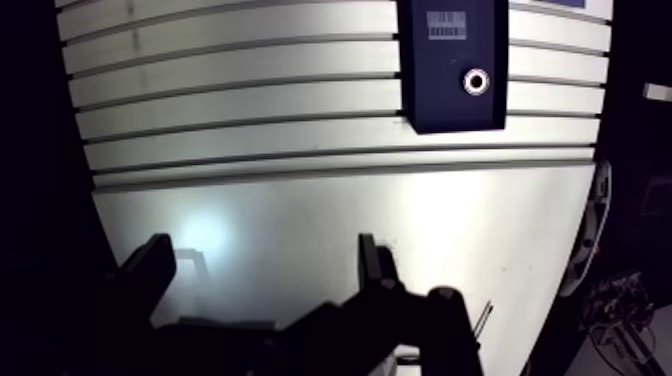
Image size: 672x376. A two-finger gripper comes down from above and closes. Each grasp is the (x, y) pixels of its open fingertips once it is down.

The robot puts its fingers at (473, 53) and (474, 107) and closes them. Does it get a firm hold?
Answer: Yes

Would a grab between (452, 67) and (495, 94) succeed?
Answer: No

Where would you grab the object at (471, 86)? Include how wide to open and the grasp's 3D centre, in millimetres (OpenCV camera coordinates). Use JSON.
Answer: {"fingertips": [[466, 100], [481, 60]], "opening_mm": 59, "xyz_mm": [184, -153, 458]}

